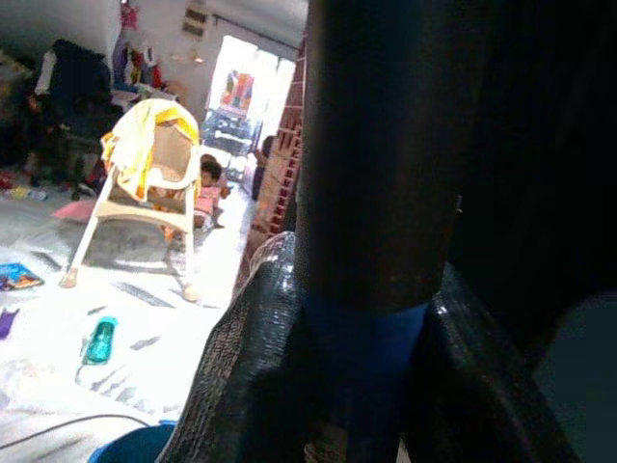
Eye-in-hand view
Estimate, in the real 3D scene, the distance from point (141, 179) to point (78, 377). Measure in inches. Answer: around 34.5in
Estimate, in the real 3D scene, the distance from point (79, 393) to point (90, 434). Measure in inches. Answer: around 6.3in
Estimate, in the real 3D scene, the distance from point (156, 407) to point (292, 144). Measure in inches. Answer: around 35.7in
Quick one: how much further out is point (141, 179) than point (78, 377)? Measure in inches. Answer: around 22.1in
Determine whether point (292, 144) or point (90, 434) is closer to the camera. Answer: point (292, 144)
